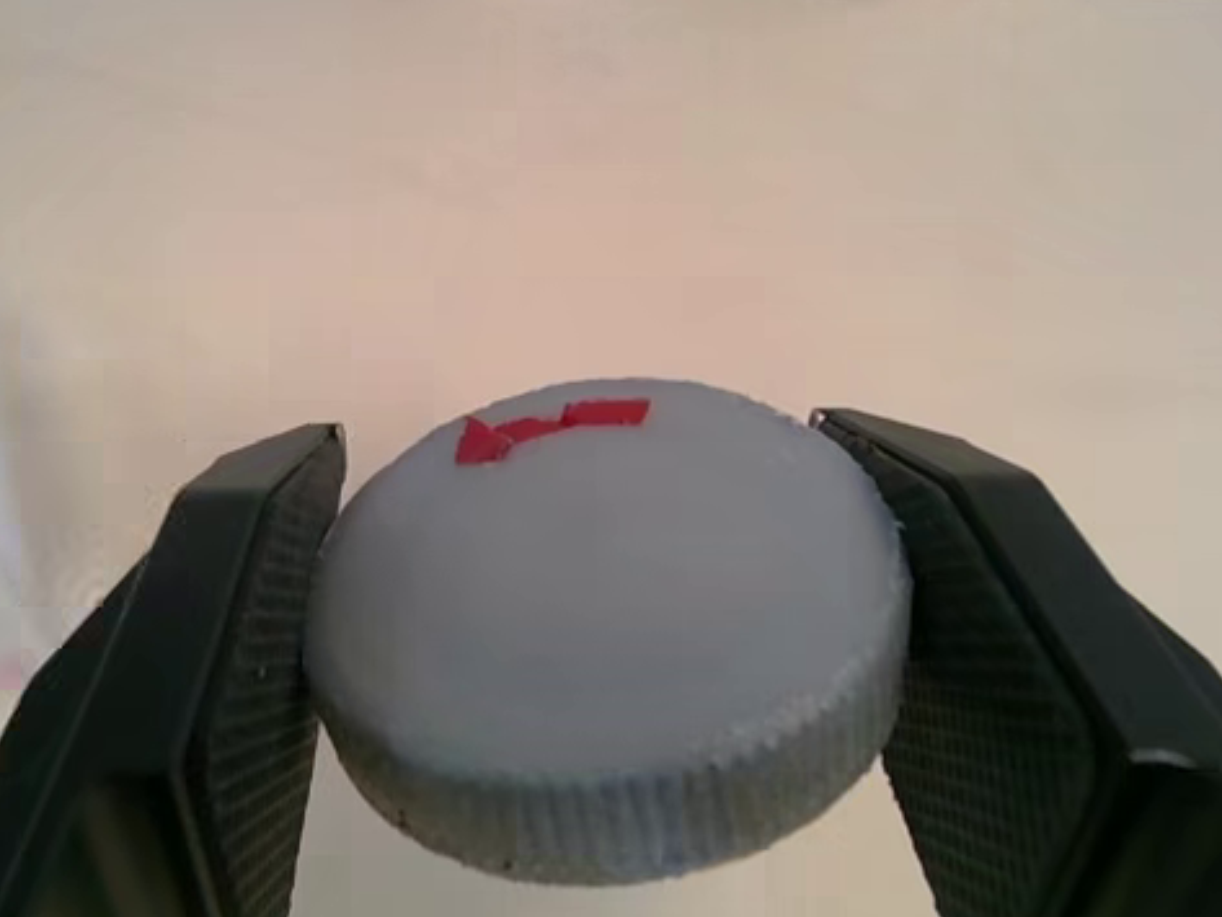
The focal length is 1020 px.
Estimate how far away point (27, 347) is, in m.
0.28
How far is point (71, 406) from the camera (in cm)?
26.4
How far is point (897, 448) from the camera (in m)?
0.08
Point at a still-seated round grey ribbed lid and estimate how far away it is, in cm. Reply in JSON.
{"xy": [605, 647], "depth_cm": 7.0}
